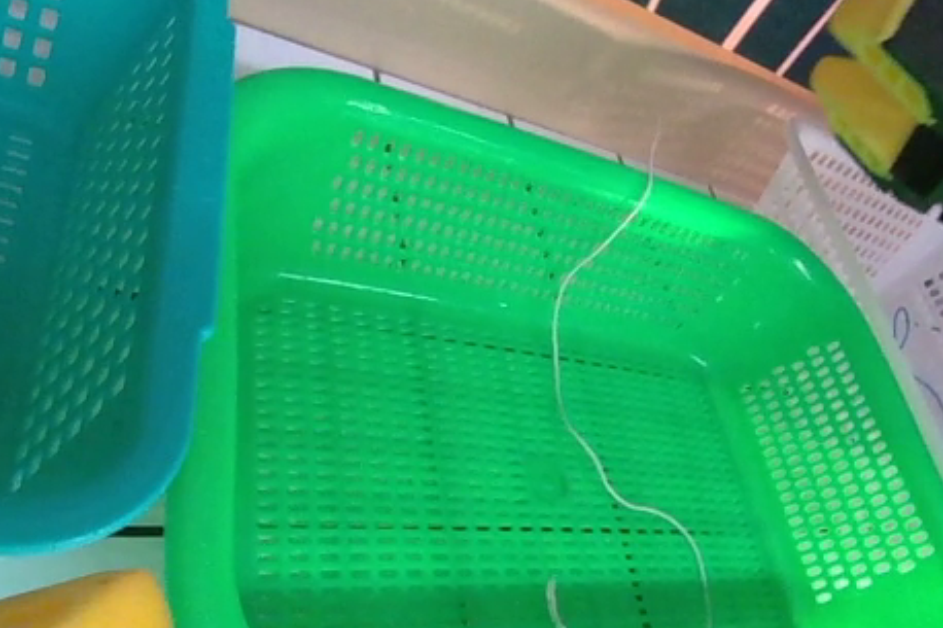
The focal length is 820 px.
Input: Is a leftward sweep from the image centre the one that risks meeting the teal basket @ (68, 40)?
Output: yes
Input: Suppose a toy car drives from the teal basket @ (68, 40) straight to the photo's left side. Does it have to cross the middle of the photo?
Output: no
